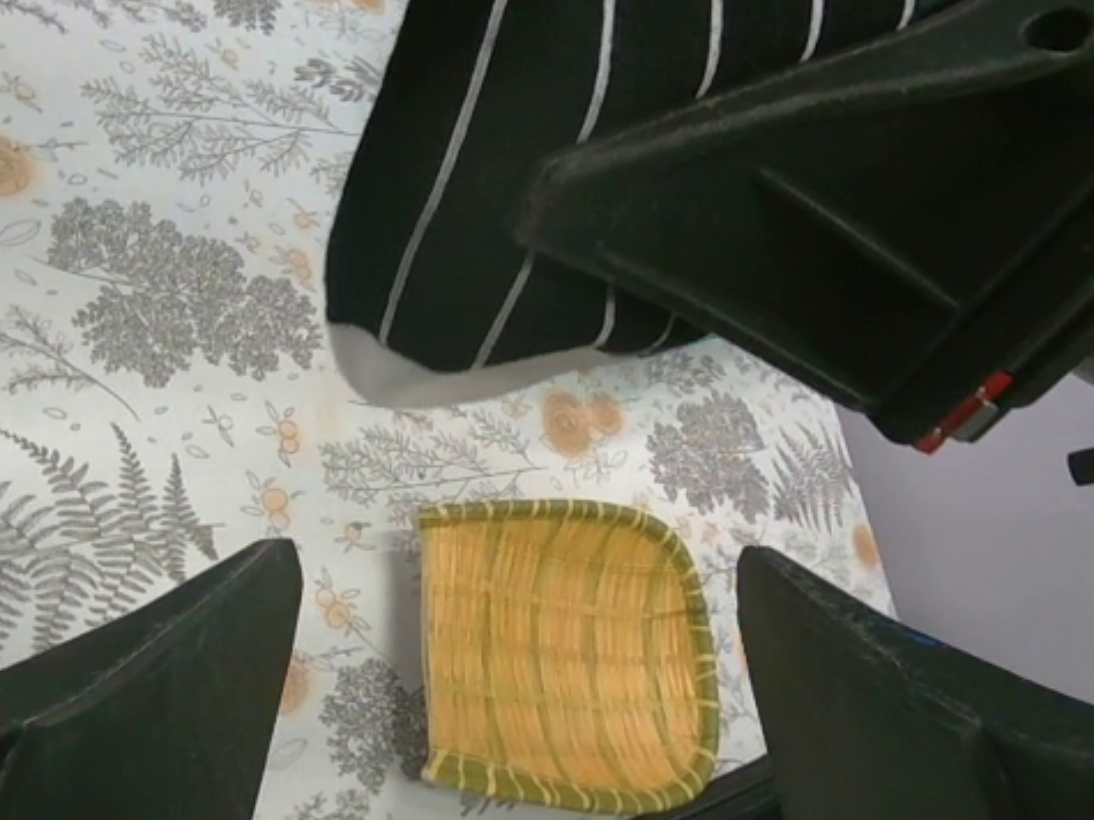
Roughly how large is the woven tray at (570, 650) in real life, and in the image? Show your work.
Real span ≈ 15.7 cm
Opposite edges: (566, 500), (572, 807)
Apparent span = √((572 - 566)² + (807 - 500)²) = 307 px
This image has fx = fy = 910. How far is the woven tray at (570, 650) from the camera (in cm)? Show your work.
Distance = focal length · real span / apparent span = 910 · 15.7 / 307 = 46.5 cm
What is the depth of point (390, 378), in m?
0.16
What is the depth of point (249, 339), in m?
0.43
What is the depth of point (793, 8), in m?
0.13
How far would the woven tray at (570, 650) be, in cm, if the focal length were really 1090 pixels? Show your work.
Distance = focal length · real span / apparent span = 1090 · 15.7 / 307 = 55.7 cm
